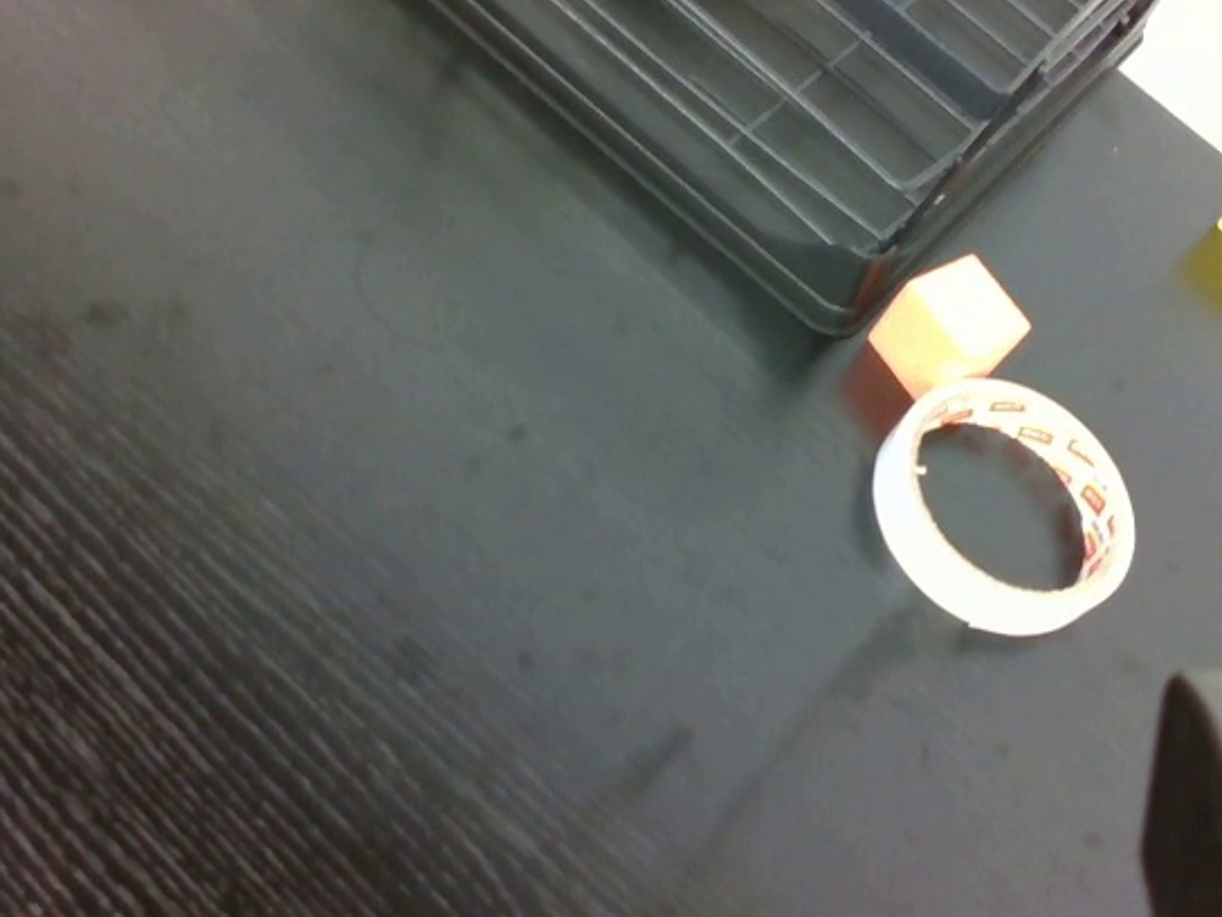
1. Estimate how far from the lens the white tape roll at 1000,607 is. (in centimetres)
It's about 47.1 cm away.
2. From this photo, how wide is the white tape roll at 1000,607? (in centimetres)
I'd put it at 9.4 cm.
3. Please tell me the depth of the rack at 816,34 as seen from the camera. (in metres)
Looks like 0.592 m.
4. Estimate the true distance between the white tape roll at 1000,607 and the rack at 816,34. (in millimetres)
Best guess: 266 mm.
